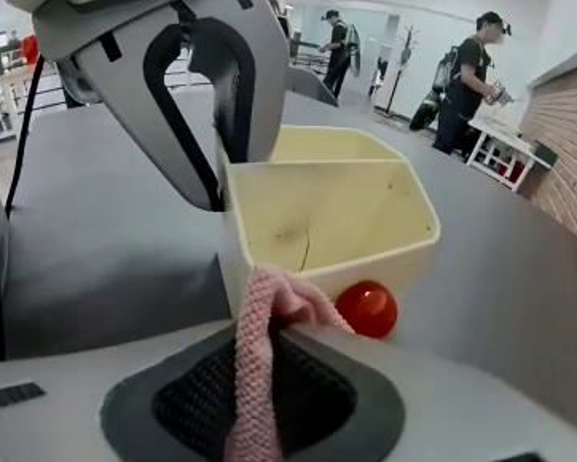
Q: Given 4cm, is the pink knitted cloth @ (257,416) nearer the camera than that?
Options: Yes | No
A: No
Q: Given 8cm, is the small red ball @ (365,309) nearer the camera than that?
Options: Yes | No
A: No
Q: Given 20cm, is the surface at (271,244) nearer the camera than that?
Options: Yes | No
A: Yes
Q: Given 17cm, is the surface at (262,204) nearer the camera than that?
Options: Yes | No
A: Yes
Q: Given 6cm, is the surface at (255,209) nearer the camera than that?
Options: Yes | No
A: No
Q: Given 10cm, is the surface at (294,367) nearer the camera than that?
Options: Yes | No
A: Yes
